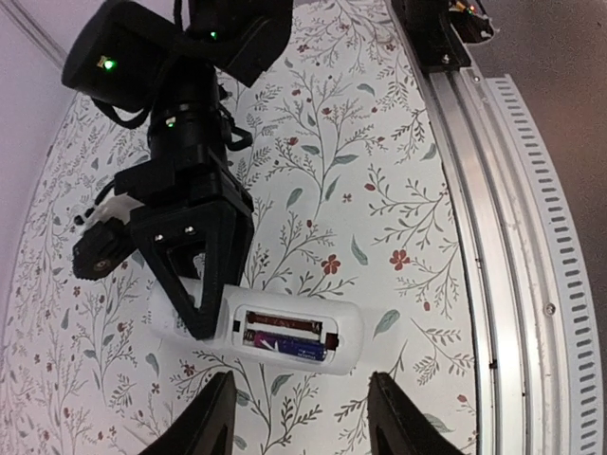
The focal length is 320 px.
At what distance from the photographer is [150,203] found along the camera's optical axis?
177 millimetres

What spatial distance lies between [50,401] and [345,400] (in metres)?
0.41

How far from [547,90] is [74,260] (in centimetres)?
52.8

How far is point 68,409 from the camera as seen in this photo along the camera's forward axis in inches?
11.85

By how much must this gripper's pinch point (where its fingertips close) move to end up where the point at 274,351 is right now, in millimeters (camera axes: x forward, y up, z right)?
(83, -21, -15)

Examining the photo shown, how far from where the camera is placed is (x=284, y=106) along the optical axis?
1.287 feet

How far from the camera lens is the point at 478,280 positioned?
0.833 ft

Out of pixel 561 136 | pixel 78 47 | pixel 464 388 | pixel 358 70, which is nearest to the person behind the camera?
pixel 78 47

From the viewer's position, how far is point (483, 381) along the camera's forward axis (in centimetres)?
21.9

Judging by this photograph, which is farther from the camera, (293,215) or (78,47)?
(293,215)

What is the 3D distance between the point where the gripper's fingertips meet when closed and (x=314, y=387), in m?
0.19

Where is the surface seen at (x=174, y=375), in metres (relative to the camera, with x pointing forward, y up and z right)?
(0.289, -0.157, -0.129)

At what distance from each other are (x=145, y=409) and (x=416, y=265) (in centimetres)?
31.5

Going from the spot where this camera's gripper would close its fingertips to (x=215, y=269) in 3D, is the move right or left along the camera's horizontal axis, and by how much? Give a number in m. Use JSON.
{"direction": "left", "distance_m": 0.049}

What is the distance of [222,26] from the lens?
0.19m

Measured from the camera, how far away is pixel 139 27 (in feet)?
0.51

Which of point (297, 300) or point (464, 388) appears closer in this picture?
point (297, 300)

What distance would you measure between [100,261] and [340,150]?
0.848ft

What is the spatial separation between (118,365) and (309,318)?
277 millimetres

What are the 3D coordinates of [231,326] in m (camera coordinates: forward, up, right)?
(0.182, -0.061, -0.041)

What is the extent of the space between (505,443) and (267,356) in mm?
219

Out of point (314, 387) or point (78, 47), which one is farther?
point (314, 387)

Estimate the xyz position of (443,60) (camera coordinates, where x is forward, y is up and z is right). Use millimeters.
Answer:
(344, 204, 178)

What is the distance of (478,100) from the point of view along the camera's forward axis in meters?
0.32

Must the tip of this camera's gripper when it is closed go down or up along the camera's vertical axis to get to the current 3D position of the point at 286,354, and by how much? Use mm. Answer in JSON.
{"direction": "down", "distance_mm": 22}

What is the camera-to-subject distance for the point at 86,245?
199 millimetres

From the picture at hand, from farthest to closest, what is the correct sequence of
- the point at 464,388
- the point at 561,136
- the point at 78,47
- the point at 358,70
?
1. the point at 358,70
2. the point at 561,136
3. the point at 464,388
4. the point at 78,47
